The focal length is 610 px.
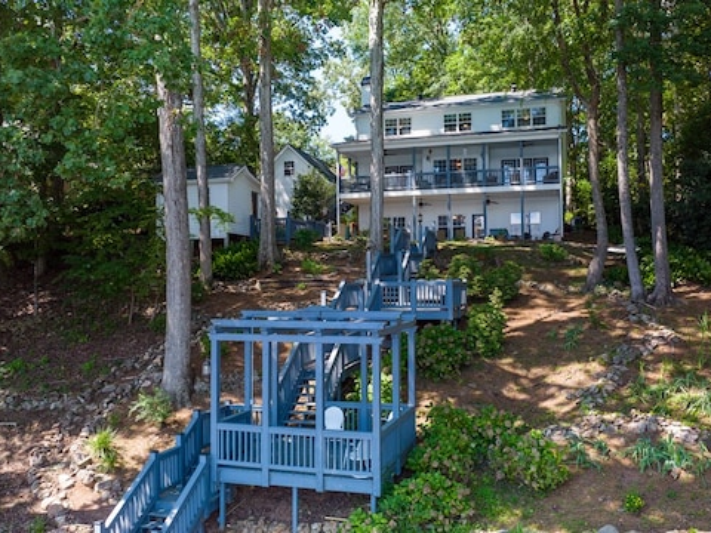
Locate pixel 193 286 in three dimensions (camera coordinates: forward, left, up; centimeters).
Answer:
(1647, 429, -53)

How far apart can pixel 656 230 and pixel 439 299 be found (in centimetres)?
671

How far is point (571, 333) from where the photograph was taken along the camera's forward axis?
45.5ft

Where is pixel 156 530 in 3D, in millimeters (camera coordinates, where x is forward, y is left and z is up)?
(8630, 2752, -3665)

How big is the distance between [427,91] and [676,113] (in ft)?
49.7

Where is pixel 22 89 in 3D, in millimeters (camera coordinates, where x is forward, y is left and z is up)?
(9508, 5004, 2671)

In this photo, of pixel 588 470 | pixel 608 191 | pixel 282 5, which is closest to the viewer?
pixel 588 470

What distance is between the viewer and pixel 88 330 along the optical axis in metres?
16.2

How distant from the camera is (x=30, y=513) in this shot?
1040 centimetres

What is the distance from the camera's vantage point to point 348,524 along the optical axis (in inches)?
338

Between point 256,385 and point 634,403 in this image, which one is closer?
point 634,403

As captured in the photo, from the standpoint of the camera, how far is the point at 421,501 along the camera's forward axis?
8267 millimetres

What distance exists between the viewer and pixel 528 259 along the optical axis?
20683 mm

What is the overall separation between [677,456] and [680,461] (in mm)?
72

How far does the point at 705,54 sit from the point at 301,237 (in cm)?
1568

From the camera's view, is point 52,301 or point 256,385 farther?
point 52,301

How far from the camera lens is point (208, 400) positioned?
1246 centimetres

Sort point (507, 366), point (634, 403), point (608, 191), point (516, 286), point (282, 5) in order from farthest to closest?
point (608, 191)
point (282, 5)
point (516, 286)
point (507, 366)
point (634, 403)

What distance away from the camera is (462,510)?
8258 mm

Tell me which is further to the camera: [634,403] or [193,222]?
[193,222]

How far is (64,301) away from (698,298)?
1742 centimetres

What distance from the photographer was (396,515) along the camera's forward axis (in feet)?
27.2

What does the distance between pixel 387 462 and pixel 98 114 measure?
7.70 metres
